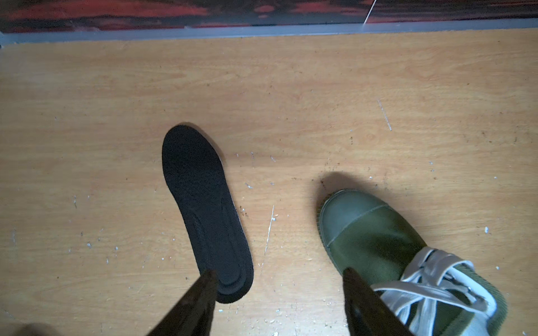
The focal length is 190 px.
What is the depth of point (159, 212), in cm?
25.7
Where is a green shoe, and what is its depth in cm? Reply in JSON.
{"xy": [440, 298], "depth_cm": 15.2}
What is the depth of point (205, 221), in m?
0.252
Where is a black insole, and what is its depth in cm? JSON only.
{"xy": [193, 170], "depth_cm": 26.6}
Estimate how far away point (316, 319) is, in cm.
23.5
